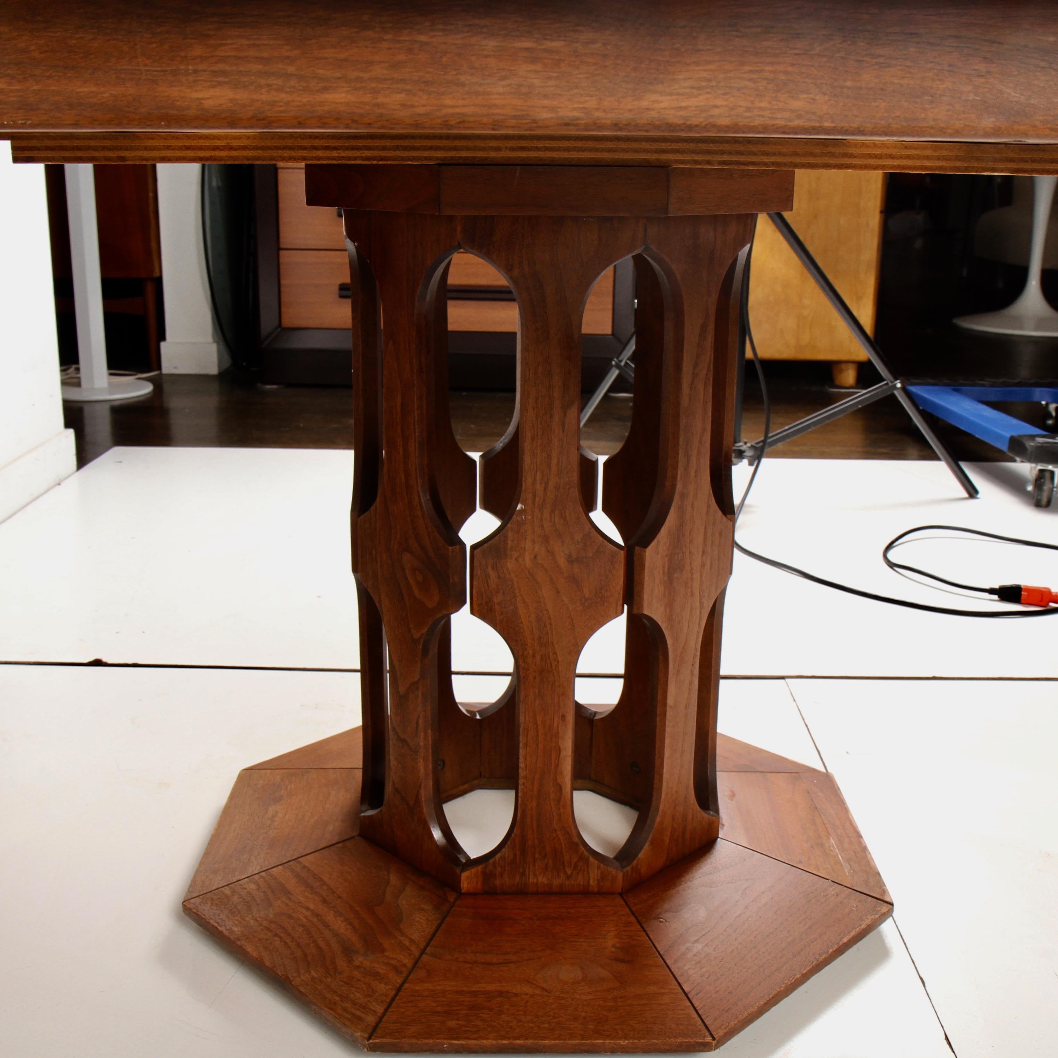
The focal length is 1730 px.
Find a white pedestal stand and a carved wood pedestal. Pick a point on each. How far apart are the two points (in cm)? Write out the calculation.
White pedestal stand: pixel (90, 296), depth: about 385.5 cm
Carved wood pedestal: pixel (546, 590), depth: about 153.7 cm
Gap in the image plane: about 114.5 cm
Depth gap = 385.5 - 153.7 = 231.8 cm
Total distance = sqrt(gap in the image plane^2 + depth gap^2) = sqrt(114.5^2 + 231.8^2) = 258.5 cm
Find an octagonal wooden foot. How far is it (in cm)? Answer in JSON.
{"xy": [533, 939], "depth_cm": 156.2}
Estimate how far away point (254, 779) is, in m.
1.830
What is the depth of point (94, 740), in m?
1.930
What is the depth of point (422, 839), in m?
1.651
